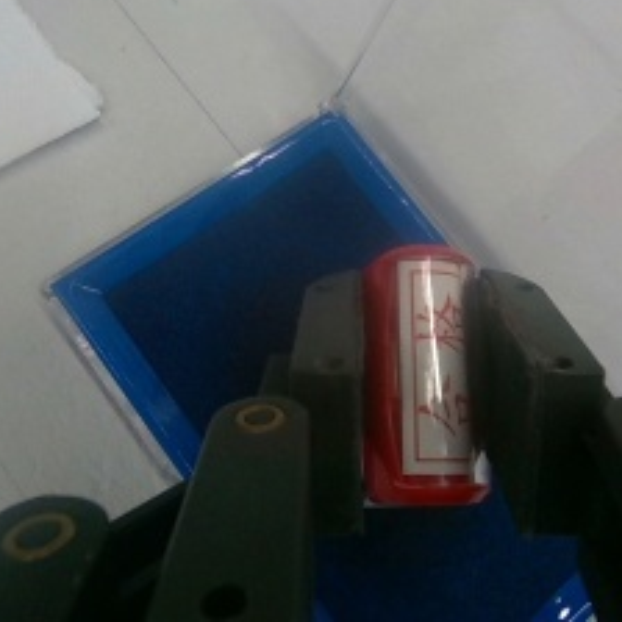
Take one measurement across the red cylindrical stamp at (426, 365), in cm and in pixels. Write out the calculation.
True span ≈ 4.0 cm
Edge pixels: (426, 245), (426, 503)
Apparent span = 503 − 245 = 258 px
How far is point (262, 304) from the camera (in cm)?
14.3
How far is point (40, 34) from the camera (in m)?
0.17
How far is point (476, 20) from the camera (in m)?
0.19
